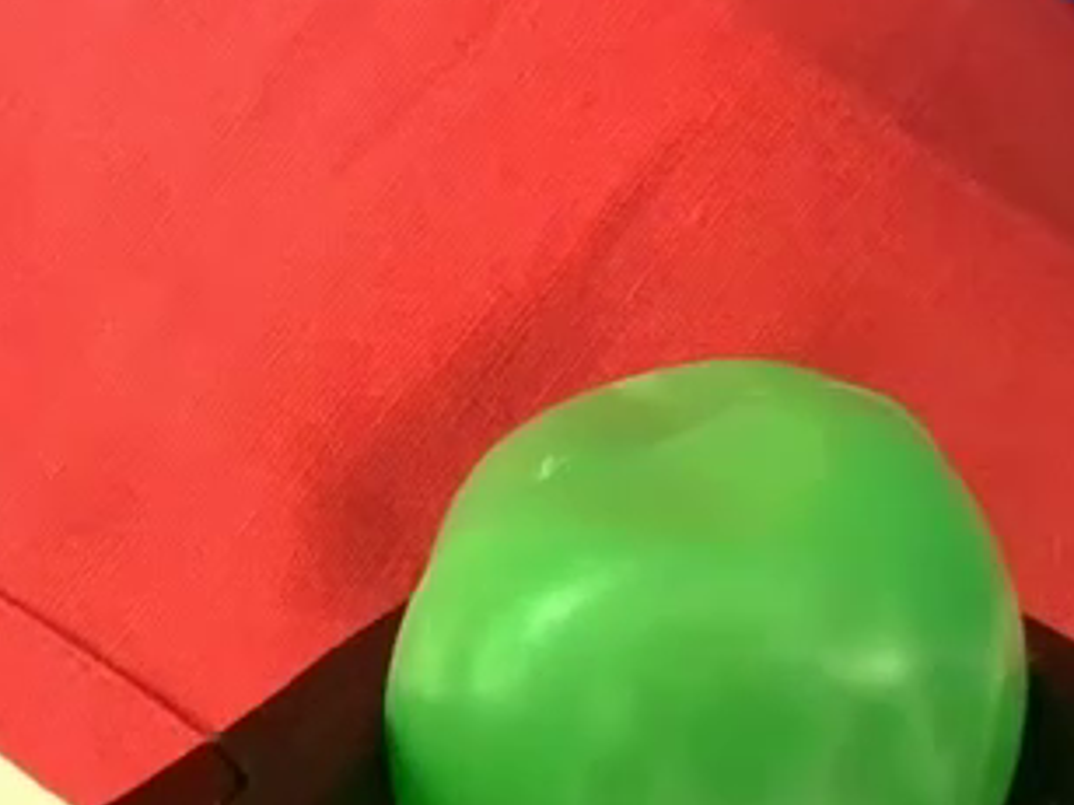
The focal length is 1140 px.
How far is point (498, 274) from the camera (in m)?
0.113
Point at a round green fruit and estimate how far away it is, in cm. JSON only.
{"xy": [701, 705], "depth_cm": 7.1}
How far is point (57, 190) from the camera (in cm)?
11.3
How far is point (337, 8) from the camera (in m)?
0.113
